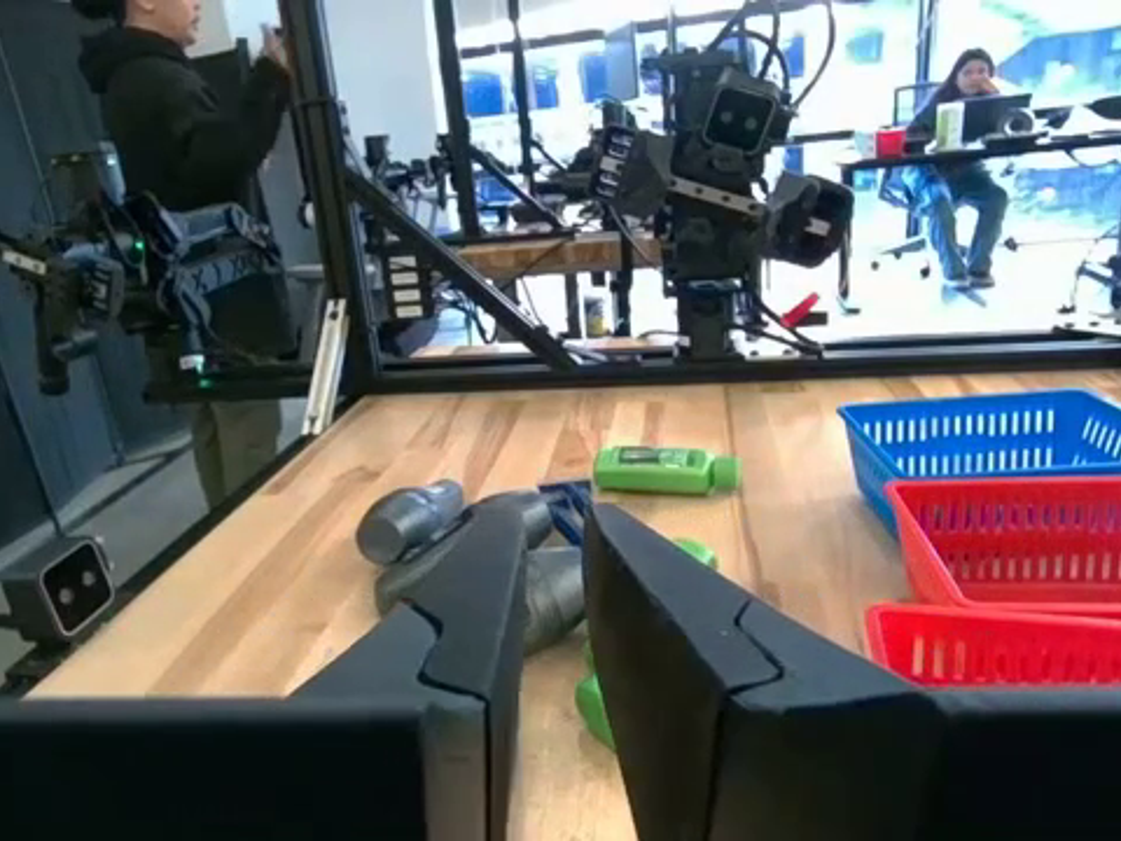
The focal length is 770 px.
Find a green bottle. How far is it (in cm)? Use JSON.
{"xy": [631, 468], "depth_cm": 52.9}
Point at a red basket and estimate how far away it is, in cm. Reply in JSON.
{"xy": [1084, 547], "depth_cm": 38.1}
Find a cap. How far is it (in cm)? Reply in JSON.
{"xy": [725, 466], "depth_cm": 52.3}
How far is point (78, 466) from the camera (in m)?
2.643
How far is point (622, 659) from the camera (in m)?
0.087
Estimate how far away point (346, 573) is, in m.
0.480
